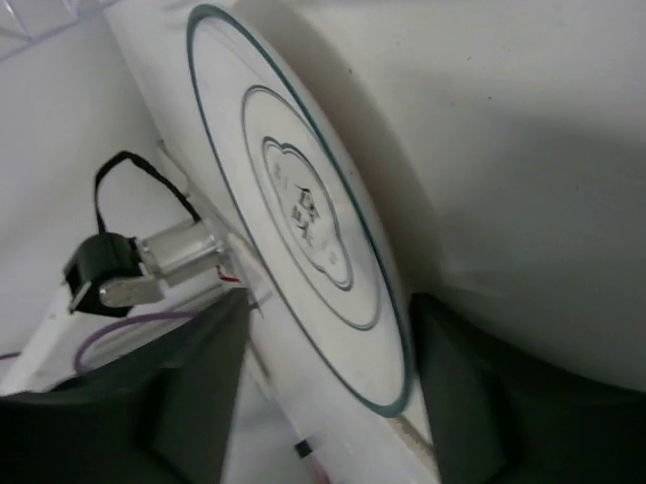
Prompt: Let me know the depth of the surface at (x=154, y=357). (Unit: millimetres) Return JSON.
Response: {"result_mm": 92}

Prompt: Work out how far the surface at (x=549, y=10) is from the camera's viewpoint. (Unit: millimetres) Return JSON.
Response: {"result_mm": 62}

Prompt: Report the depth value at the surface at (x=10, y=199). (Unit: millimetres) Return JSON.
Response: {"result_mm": 745}

